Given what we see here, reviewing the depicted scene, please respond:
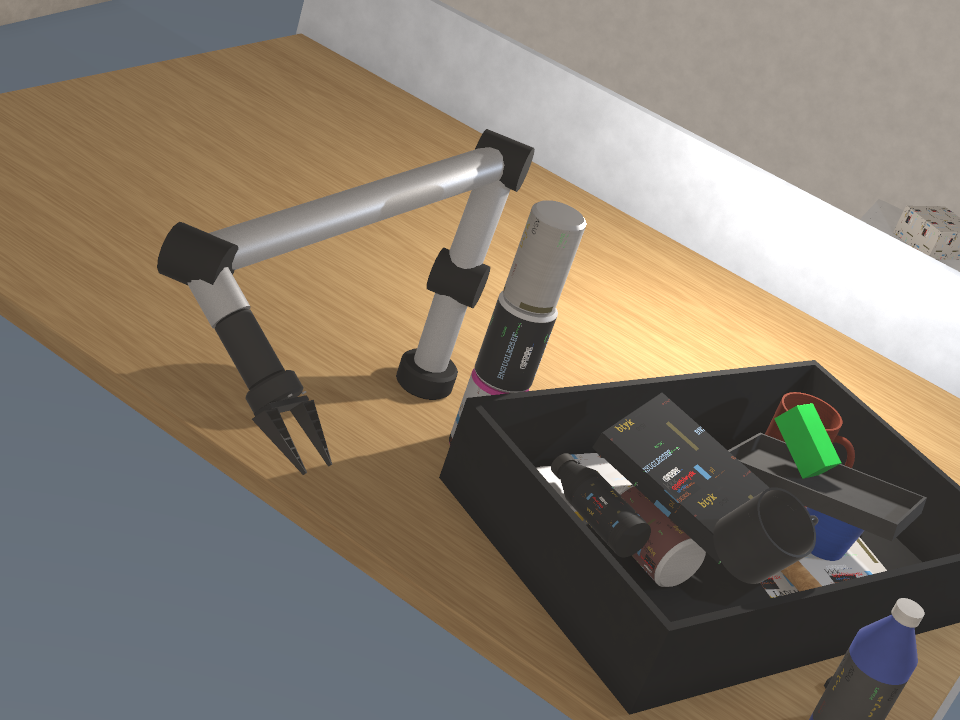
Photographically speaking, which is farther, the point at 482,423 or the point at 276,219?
the point at 482,423

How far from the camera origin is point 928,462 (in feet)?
6.511

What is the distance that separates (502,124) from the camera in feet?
9.064

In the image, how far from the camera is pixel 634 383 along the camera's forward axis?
193.3 cm

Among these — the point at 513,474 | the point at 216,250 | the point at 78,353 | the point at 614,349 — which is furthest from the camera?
the point at 614,349

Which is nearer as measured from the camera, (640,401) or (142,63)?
(640,401)

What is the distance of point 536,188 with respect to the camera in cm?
265.7

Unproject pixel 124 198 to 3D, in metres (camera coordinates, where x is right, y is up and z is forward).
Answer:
(-0.513, 0.233, 2.200)

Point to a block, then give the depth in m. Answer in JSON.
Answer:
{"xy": [807, 440], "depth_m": 1.915}

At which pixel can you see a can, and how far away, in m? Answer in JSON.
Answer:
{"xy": [513, 347], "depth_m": 1.807}

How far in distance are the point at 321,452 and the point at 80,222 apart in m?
0.714

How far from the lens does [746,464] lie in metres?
1.867

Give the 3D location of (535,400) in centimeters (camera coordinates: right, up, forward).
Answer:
(6.7, -4.9, 184.3)

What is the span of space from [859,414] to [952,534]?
0.680ft

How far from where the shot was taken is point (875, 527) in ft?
5.899

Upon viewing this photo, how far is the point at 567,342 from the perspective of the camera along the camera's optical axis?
87.61 inches

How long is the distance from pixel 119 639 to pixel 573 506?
1.289 metres

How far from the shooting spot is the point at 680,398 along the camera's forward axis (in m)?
2.001

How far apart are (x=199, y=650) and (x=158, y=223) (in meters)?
0.972
